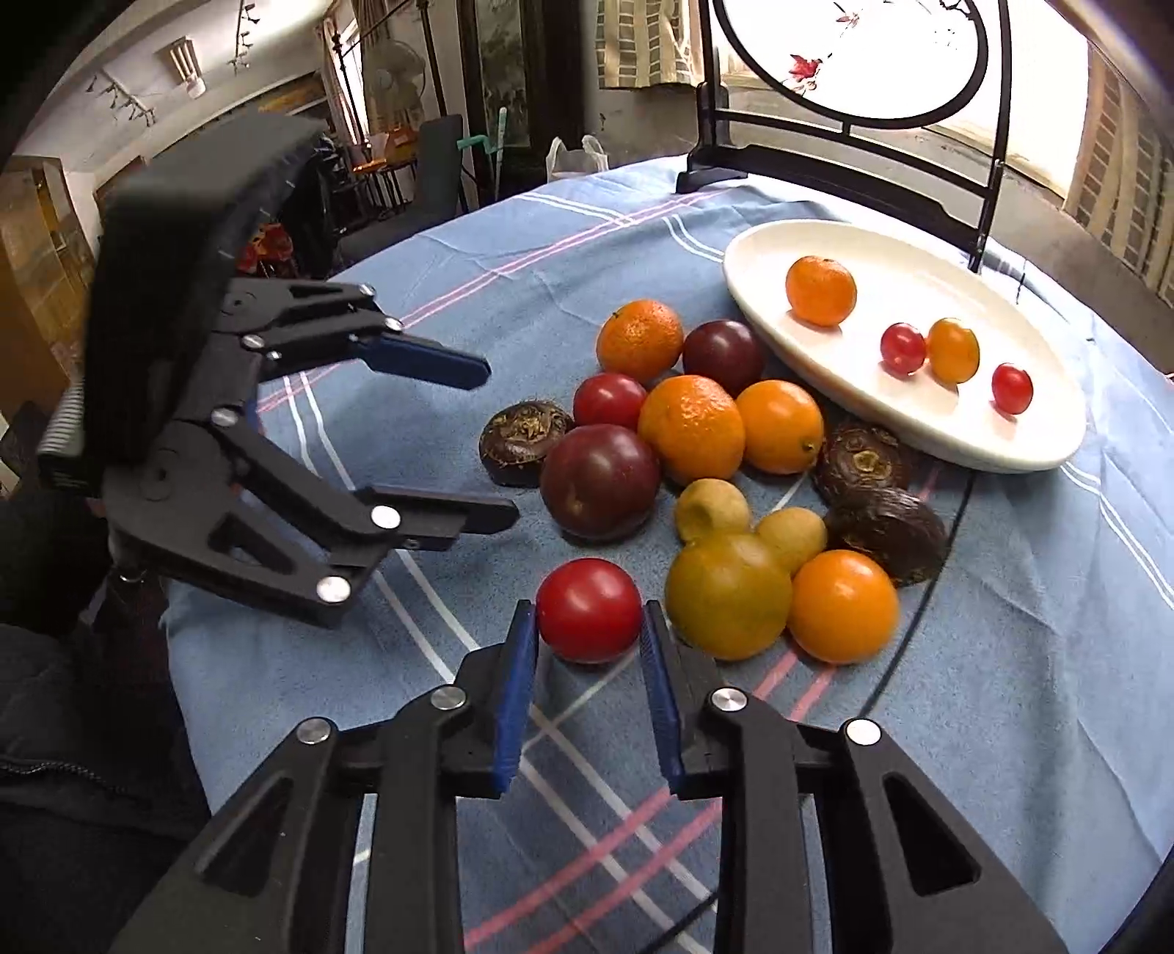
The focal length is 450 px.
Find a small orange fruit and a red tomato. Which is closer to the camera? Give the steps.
Small orange fruit: pixel (642, 339), depth ≈ 19.3 cm
Red tomato: pixel (588, 604), depth ≈ 11.3 cm
Comparison: 11.3 < 19.3
Closer: red tomato
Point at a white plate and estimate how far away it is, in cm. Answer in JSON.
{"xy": [902, 282], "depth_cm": 26.2}
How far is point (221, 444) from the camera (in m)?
0.10
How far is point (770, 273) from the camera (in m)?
0.26
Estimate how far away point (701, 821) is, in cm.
10.2
